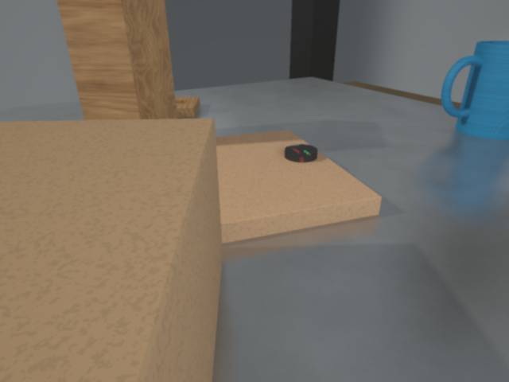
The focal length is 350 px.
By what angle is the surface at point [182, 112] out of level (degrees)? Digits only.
88
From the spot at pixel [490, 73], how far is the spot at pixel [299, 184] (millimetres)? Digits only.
273
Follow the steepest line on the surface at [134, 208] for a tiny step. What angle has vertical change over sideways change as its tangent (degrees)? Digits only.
0
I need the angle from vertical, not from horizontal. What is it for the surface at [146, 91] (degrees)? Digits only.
0
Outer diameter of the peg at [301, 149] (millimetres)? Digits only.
29
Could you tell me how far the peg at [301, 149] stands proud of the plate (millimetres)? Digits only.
7
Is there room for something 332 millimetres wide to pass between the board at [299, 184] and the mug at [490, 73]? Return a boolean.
false
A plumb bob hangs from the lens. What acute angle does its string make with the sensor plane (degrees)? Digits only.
27
